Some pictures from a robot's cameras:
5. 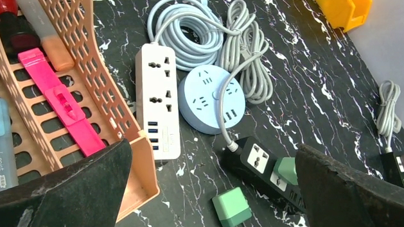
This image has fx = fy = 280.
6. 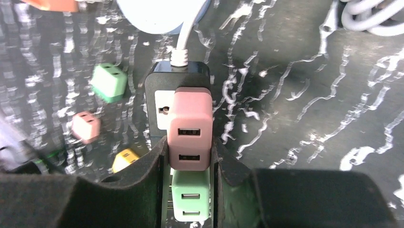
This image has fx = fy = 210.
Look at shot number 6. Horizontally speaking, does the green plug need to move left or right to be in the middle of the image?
Right
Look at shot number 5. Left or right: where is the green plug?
Right
